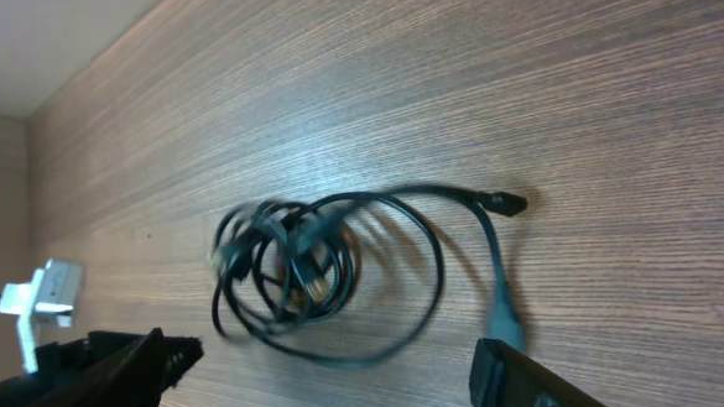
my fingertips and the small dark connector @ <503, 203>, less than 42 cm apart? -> Yes.
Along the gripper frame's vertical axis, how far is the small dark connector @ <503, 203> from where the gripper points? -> 2.7 cm down.
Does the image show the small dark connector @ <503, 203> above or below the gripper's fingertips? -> Above.
